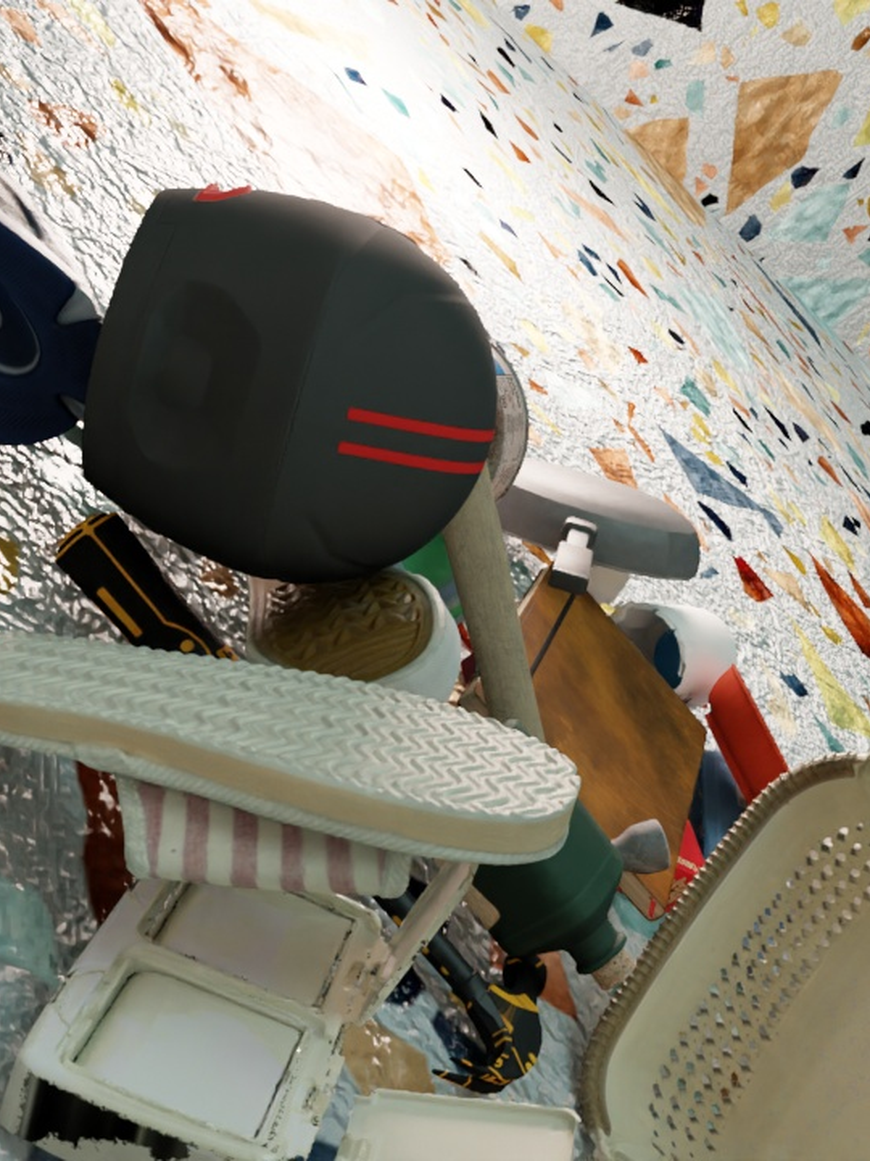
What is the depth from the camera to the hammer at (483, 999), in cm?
67.1
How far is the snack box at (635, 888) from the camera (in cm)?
90.4
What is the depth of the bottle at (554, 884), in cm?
70.5
